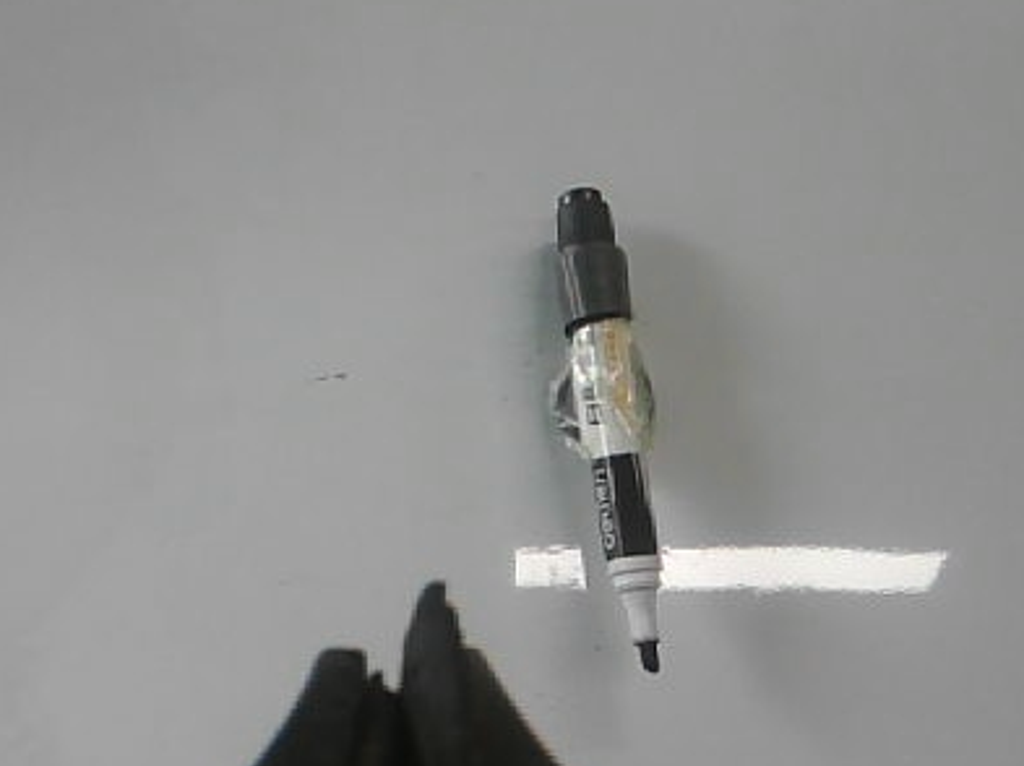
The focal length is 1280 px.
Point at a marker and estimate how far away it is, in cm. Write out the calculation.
Position in the image: (608, 412)
Edges: (590, 187), (616, 590)
Apparent size = sqrt((616 - 590)**2 + (590 - 187)**2) = 404 px
True size ~ 11.4 cm
Distance from the camera = focal length * true size / apparent size = 1280 * 11.4 / 404 = 36.1 cm
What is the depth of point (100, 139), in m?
0.39
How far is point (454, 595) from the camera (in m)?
0.37
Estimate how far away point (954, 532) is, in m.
0.37
